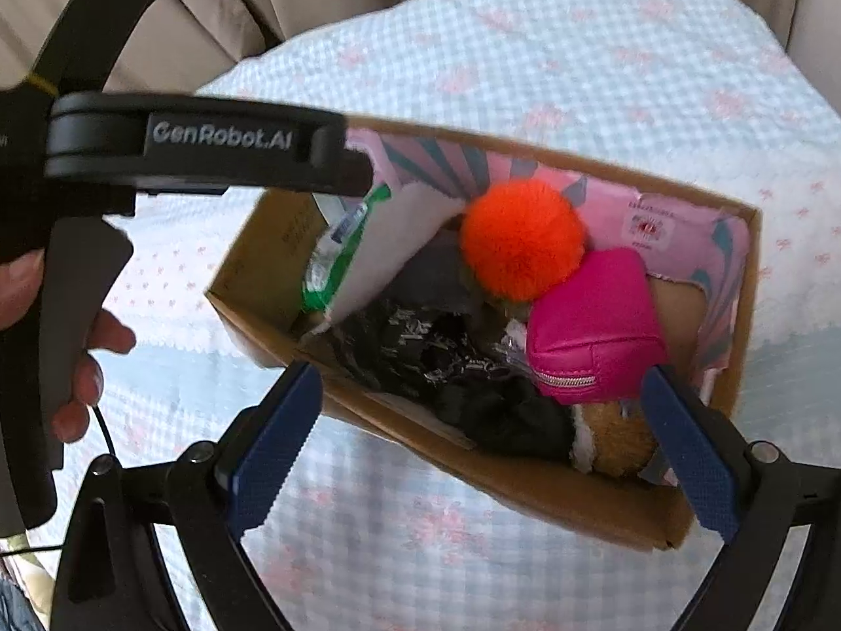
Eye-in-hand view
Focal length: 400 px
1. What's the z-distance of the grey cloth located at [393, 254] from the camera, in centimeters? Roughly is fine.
23 centimeters
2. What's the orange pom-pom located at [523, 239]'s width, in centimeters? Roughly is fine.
7 centimeters
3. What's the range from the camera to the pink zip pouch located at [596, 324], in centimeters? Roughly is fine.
18 centimeters
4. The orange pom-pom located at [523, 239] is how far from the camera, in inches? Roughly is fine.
9 inches
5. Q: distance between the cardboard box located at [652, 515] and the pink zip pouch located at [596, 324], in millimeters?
93 millimeters
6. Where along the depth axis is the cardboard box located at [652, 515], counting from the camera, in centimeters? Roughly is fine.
13 centimeters
